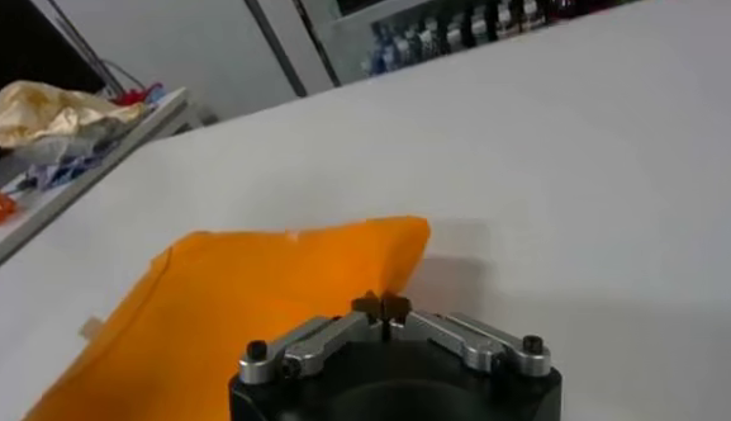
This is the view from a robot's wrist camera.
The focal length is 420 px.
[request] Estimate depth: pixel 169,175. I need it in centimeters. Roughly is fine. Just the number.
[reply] 64
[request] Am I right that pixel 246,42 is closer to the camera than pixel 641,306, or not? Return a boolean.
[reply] False
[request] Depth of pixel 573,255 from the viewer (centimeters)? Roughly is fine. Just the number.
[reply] 23
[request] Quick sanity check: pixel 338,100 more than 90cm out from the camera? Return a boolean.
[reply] False
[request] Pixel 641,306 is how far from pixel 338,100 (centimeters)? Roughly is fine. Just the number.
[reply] 45
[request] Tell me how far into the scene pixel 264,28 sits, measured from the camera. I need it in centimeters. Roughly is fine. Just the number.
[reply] 198
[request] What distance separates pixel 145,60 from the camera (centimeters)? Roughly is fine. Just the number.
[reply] 239
